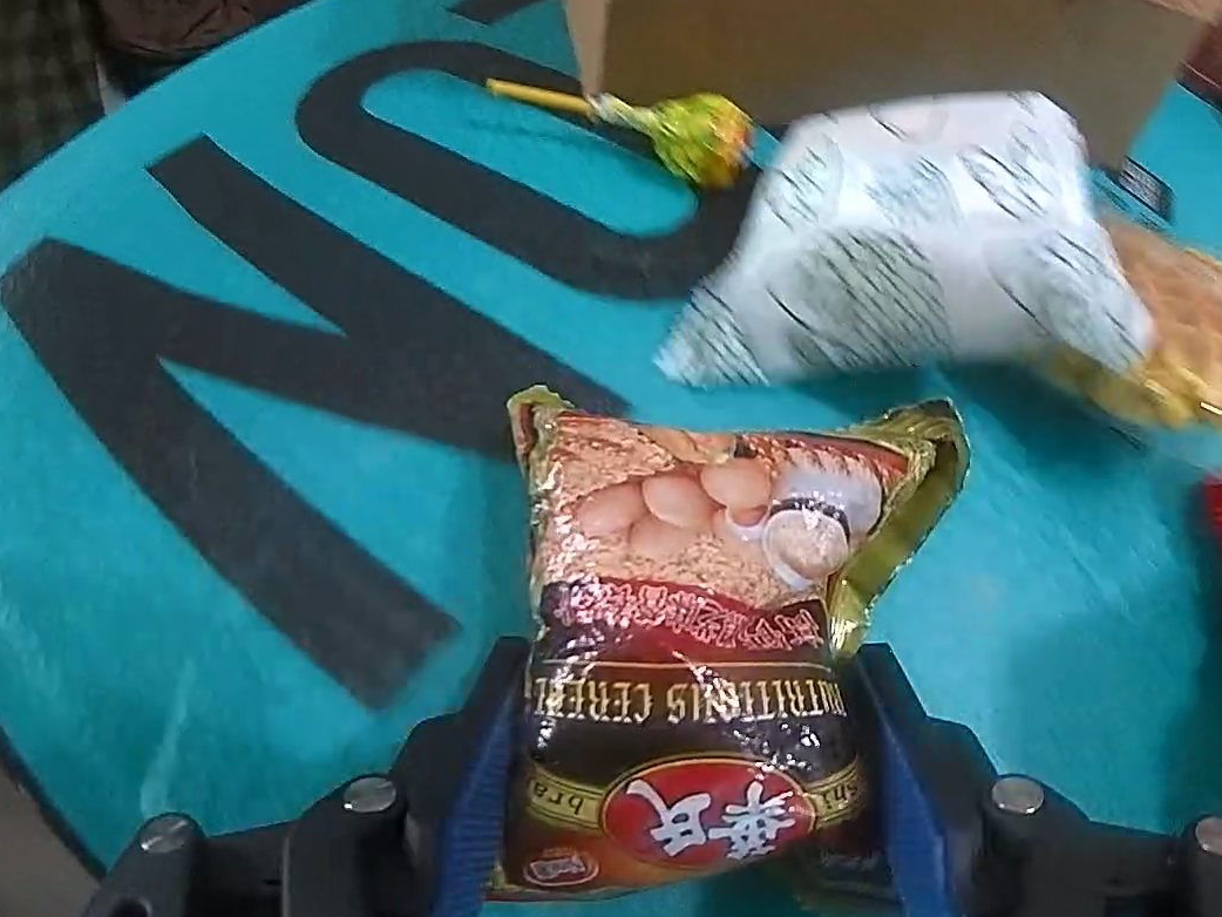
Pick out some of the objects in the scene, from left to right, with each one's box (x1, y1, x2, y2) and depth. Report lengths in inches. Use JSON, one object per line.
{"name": "yellow lollipop", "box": [487, 80, 770, 189], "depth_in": 7.2}
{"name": "white patterned packet", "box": [657, 94, 1154, 385], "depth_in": 5.3}

